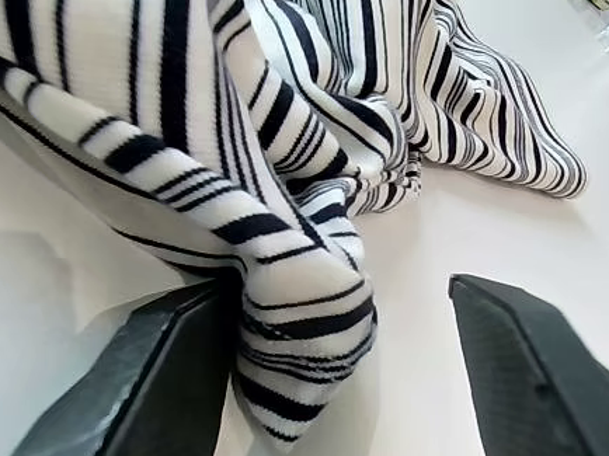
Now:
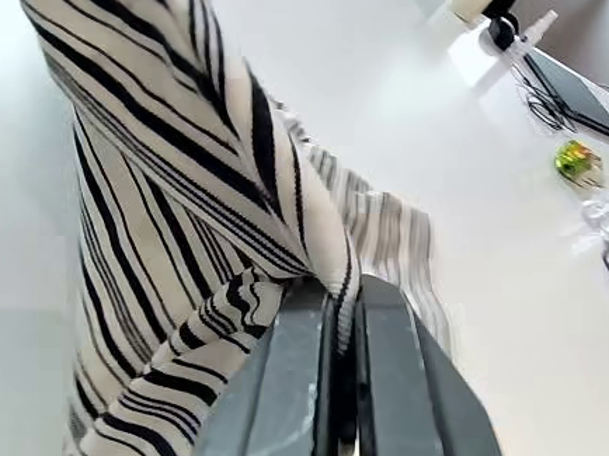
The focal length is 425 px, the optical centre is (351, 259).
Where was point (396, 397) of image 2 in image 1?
moved
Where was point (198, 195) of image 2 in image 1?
moved
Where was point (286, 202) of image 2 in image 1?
moved
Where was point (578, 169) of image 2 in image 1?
out of view
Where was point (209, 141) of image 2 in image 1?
moved
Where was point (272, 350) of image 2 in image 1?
on the gripper
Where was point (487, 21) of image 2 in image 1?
out of view
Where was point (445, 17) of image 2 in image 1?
out of view
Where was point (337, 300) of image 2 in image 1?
on the gripper
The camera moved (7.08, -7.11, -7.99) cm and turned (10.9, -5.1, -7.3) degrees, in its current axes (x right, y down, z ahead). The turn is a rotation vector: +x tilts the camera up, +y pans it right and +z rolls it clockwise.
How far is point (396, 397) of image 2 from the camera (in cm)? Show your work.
Match in image 1: it moved, so can't triangulate
Depth ≈ 6.2 cm
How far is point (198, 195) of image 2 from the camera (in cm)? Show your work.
Match in image 1: it moved, so can't triangulate
Depth ≈ 9.1 cm
